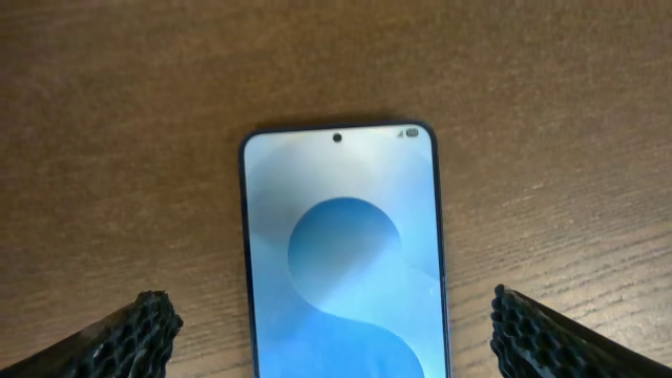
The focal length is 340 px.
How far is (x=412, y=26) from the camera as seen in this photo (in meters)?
0.14

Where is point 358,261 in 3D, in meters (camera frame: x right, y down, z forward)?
(0.008, 0.027, 0.128)

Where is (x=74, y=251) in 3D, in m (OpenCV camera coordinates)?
(-0.103, 0.024, 0.133)

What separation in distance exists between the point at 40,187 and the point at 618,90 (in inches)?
9.37

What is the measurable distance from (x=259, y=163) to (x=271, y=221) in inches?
0.86

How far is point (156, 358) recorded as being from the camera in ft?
0.28

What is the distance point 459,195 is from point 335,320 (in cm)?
6.9

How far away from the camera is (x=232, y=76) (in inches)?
5.32

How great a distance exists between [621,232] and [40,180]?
236mm

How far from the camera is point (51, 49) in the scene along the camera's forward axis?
0.435 ft

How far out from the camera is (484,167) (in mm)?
139

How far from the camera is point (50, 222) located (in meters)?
0.13

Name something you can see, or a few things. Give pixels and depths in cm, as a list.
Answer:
- phone (341, 242): 12.7 cm

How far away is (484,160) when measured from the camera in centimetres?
13.9

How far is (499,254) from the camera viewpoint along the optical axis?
13.9 cm
